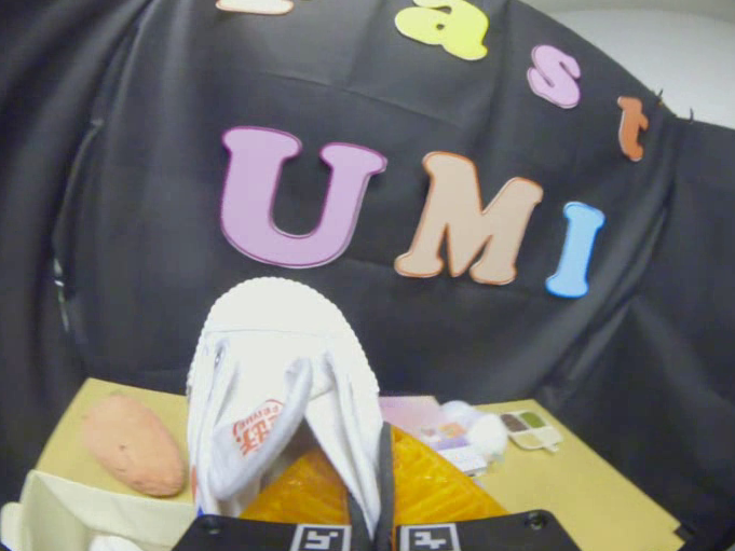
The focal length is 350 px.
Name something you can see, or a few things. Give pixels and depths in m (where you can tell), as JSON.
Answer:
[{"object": "cream storage box", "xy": [51, 525]}, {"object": "tan tabletop", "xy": [585, 506], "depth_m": 0.451}, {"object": "orange insole", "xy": [423, 487], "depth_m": 0.087}, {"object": "white canvas shoe", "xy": [270, 348]}, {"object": "palette-like tray", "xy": [531, 429], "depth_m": 0.718}]

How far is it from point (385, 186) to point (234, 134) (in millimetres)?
340

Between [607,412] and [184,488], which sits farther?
[607,412]

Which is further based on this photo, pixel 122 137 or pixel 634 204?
pixel 634 204

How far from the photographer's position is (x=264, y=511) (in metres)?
0.075

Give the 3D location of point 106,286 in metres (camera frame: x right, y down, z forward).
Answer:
(-0.571, 0.019, 0.620)

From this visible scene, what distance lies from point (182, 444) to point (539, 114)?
1.153 m

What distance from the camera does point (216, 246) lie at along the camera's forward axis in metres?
0.676

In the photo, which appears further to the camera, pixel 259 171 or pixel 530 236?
pixel 530 236

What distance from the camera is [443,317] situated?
85.2 centimetres

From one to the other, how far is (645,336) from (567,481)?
74.3 centimetres

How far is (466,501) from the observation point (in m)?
0.078

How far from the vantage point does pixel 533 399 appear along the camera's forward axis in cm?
100.7

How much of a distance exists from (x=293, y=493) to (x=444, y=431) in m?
0.563

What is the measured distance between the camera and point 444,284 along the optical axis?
82.7 cm

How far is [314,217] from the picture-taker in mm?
713

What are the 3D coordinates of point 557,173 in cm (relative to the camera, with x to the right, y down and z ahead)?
(50.8, -32.4, 82.1)

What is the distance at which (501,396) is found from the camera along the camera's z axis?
38.40 inches
